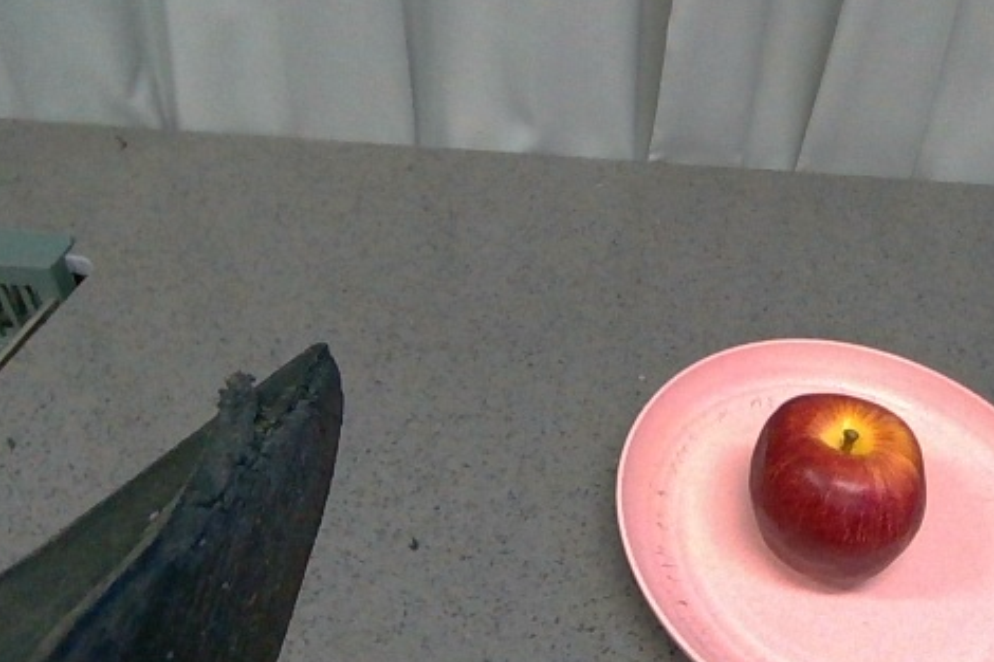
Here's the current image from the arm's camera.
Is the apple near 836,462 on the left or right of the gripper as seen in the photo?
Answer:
Looks like right.
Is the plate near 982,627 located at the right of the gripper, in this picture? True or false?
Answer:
True.
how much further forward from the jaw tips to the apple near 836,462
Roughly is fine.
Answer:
Still 18 cm.
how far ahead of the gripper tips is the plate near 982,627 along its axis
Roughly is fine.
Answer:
Still 15 cm.
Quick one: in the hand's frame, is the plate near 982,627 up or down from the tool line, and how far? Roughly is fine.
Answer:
You'd move 28 cm down.
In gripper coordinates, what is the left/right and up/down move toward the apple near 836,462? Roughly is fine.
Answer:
Go 9 cm right and 20 cm down.
